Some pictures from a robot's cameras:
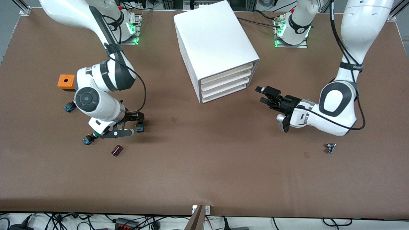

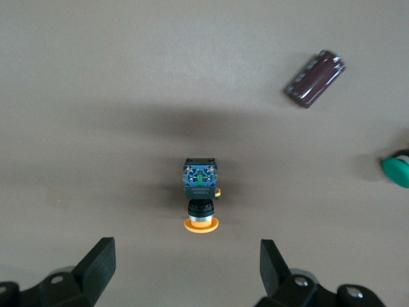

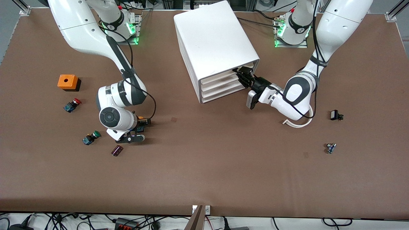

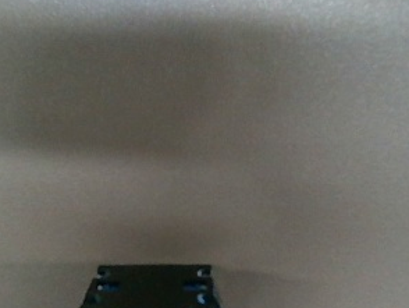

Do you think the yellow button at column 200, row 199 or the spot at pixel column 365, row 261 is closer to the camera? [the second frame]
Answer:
Pretty sure it's the yellow button at column 200, row 199.
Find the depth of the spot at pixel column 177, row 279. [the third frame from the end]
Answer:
It's 13 inches away.
